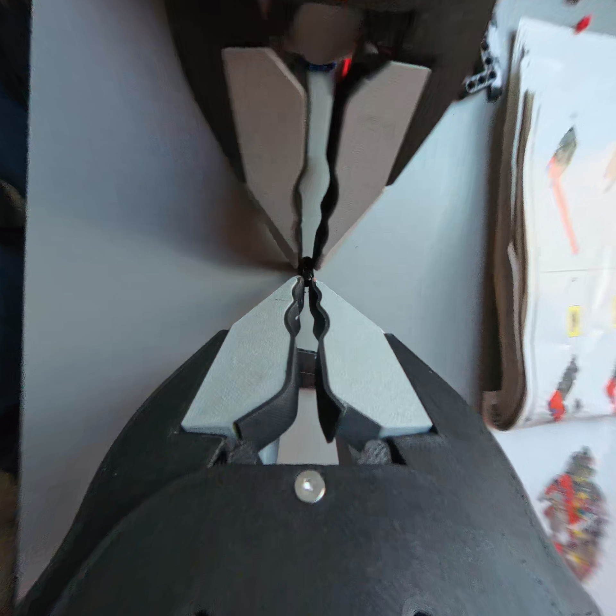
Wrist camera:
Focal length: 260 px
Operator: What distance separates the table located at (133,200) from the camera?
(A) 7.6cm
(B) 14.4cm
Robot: B
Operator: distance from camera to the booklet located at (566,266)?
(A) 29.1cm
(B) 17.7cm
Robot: B
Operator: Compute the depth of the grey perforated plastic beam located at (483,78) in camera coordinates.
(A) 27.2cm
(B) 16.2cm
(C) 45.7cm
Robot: B
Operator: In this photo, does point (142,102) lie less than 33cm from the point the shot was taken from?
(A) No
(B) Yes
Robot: B
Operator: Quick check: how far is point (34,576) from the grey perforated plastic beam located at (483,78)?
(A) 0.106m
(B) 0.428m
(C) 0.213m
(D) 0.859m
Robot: B
